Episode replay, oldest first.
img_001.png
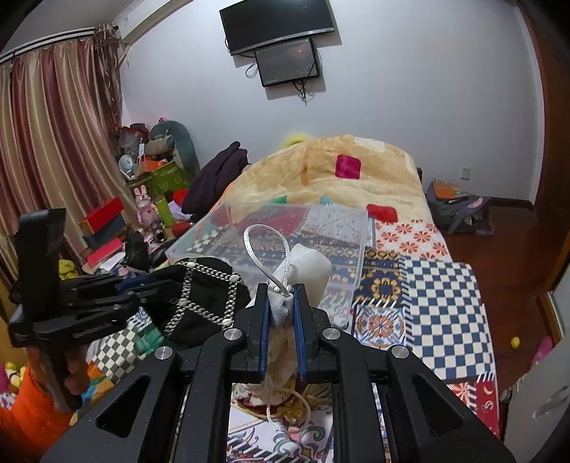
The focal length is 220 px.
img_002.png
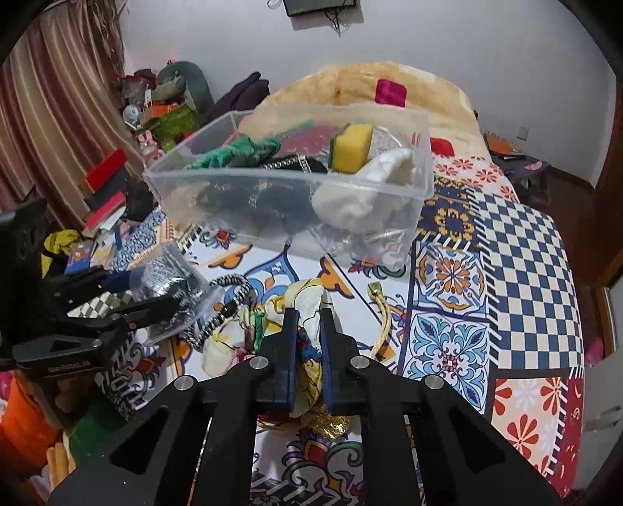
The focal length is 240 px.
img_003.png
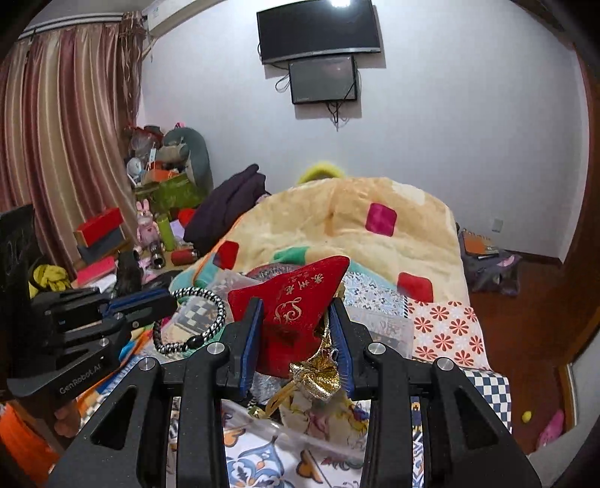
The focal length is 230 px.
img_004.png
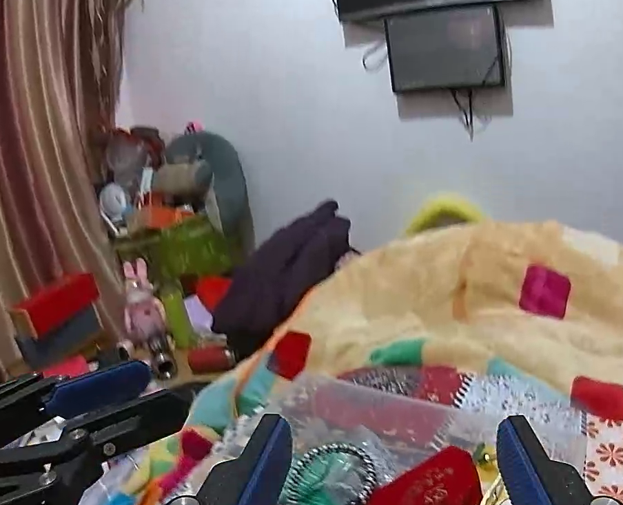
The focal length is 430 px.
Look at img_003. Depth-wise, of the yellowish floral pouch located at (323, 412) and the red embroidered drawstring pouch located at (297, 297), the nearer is the red embroidered drawstring pouch.
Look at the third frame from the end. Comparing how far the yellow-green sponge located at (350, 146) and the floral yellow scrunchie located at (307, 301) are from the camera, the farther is the yellow-green sponge.
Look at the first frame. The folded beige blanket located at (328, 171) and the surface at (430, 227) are 386 mm apart.
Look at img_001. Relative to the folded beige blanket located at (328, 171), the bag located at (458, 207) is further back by 306 mm.
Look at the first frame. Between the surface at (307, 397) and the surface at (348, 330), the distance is 93 mm.
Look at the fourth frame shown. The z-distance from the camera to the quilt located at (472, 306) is 681 mm.
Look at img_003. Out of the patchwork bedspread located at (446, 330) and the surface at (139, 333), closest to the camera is the patchwork bedspread located at (446, 330).
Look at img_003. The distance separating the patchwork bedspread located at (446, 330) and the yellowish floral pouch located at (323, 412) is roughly 311 mm.
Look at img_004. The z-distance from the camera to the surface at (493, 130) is 1352 mm.
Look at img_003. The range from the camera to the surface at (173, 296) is 157 mm.
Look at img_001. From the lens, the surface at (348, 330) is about 233 mm away.
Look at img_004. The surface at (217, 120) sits 1915 mm from the camera.
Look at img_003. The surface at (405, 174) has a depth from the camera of 1259 mm.
